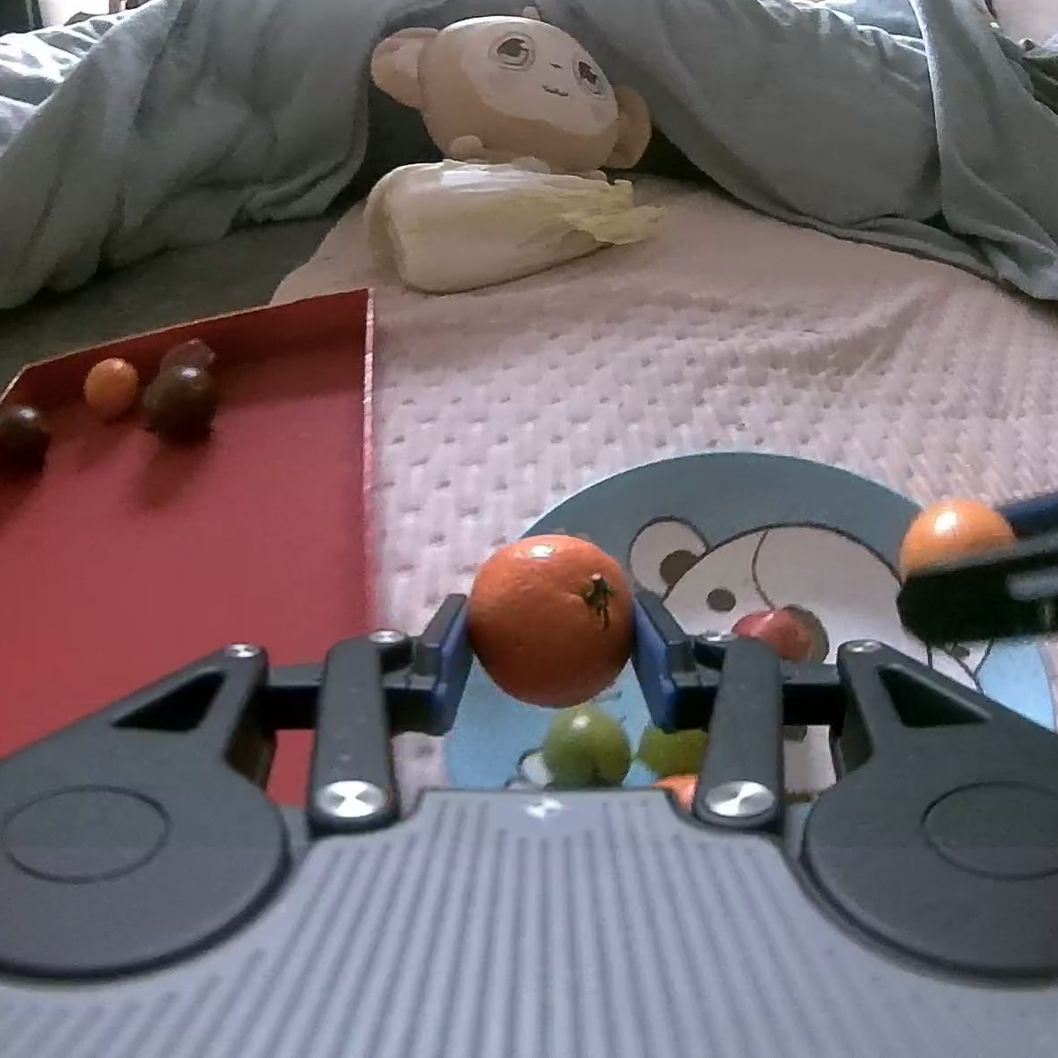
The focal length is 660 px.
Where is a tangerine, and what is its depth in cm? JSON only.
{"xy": [551, 613], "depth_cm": 13.2}
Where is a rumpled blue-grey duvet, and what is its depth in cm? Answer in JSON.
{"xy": [92, 159], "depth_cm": 38.8}
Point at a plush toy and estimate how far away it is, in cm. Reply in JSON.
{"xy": [529, 92], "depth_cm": 44.9}
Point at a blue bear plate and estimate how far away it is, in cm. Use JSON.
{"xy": [849, 488], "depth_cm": 24.2}
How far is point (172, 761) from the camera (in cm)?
6.0
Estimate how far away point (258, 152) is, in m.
0.500
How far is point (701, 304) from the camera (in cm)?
39.3
